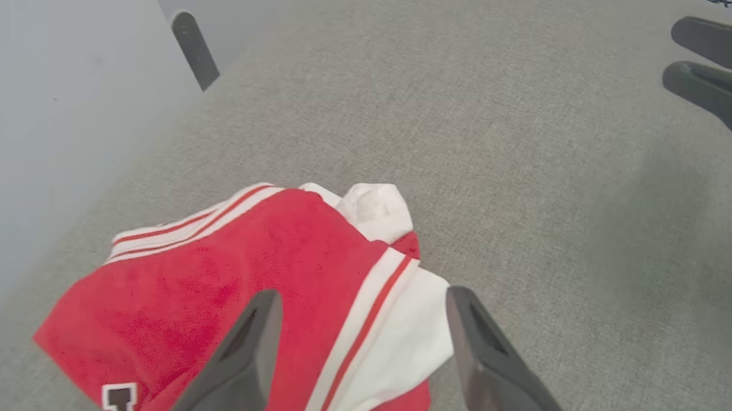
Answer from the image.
Please estimate how far the garment at [211, 276] lies from the spot at [128, 329]. (in millimeters) A rough figure will do. Format: JSON
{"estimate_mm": 38}

does the garment at [211, 276] exceed 400 mm in distance from the camera
Format: JSON
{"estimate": false}

which is nearer, the spot at [226, 387] or the spot at [128, 329]
Format: JSON
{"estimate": "spot at [226, 387]"}

